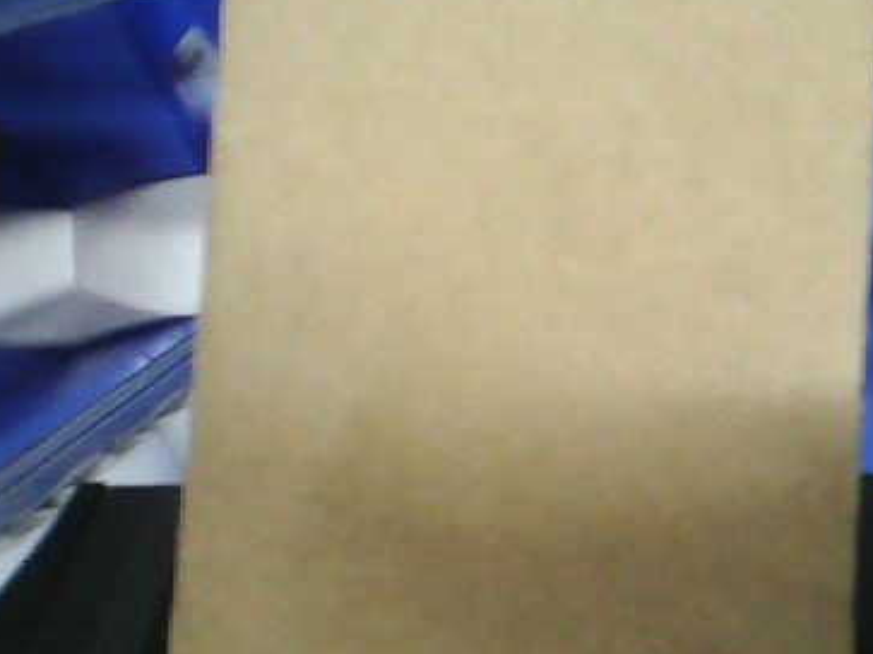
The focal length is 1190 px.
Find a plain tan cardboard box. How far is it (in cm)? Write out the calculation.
Pixel: (520, 503)
Edge pixels: (213, 259), (864, 289)
Span in the image = √((864 − 213)² + (289 − 259)²) = 652 px
Actual span ≈ 5.1 cm
Distance = focal length × actual span ÷ span in the image = 1190 × 5.1 ÷ 652 = 9.3 cm
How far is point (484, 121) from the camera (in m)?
0.094
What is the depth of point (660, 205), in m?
0.092
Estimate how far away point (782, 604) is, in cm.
8.8
